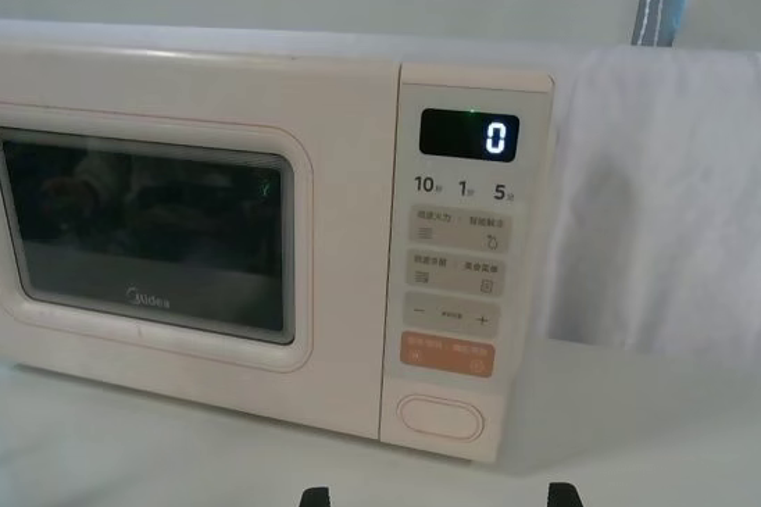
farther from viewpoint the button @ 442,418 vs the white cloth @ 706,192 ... The white cloth
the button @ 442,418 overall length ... 0.056m
